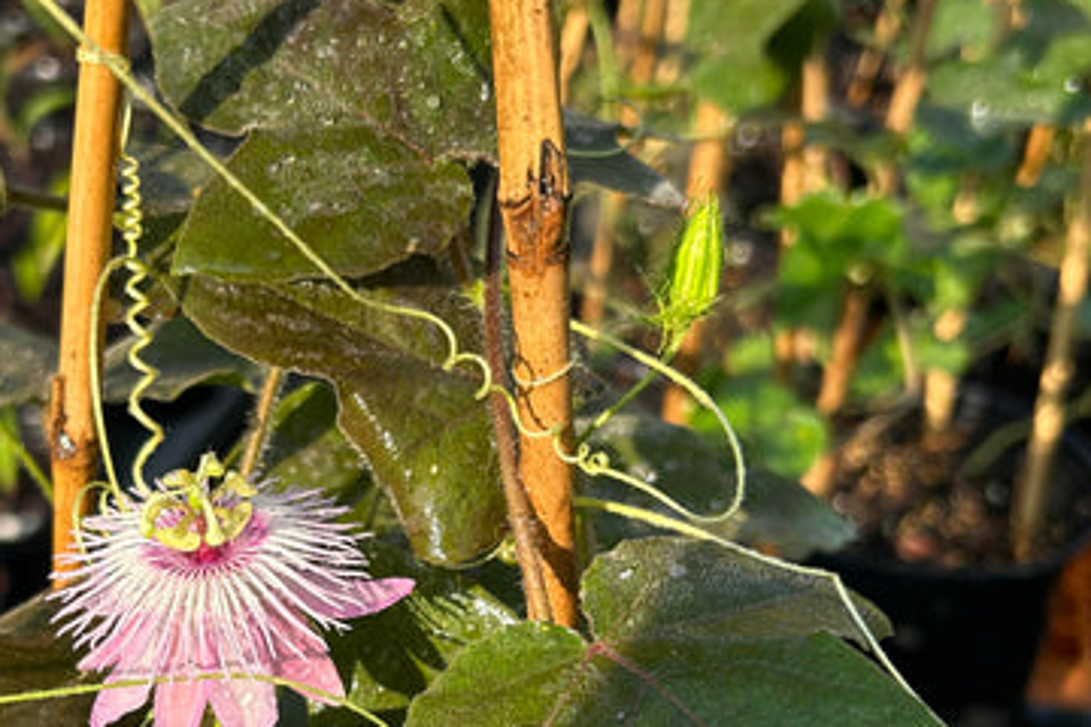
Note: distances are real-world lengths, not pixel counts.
Give an estimate of the distance between point (634, 640) and point (334, 134). A rough figure will do.
=> Around 12 centimetres, point to point.
Which is the more faraway one, the bamboo stake at (89, 252) or the plant pot at (980, 598)?
=> Looks like the plant pot.
What's the range from the camera to point (334, 134)? A rough figure will do.
=> I'd say 54 centimetres.
